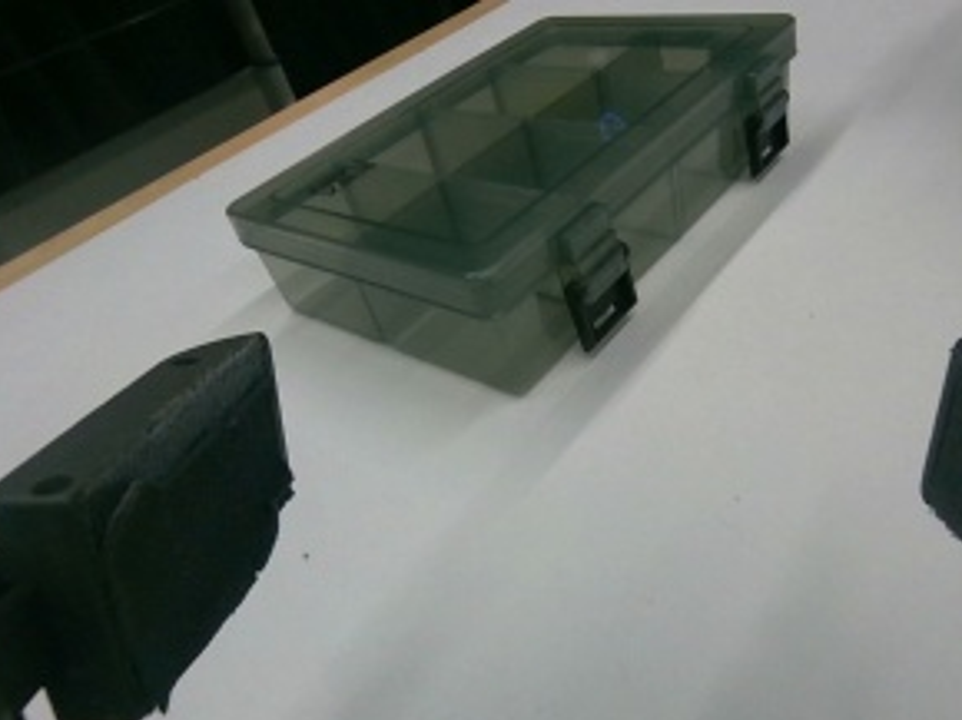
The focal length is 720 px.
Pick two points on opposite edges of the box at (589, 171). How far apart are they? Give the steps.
Real span ≈ 20.8 cm
Endpoints: (333, 323), (793, 52)
Span in the image = √((793 - 333)² + (323 - 52)²) = 534 px
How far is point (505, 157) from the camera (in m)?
0.272
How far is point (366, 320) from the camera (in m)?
0.252
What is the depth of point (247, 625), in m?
0.181
